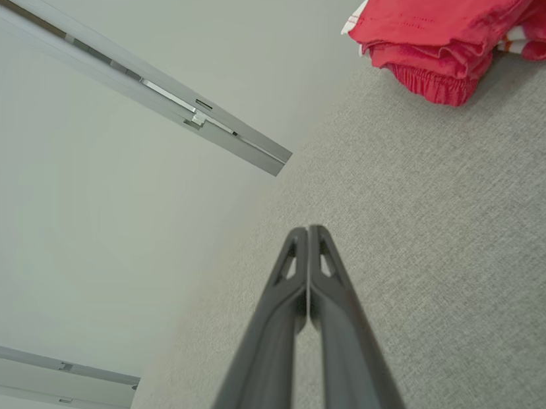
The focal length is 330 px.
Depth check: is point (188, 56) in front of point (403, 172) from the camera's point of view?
Nope.

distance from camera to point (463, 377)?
5.5 in.

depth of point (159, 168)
30.7 in.

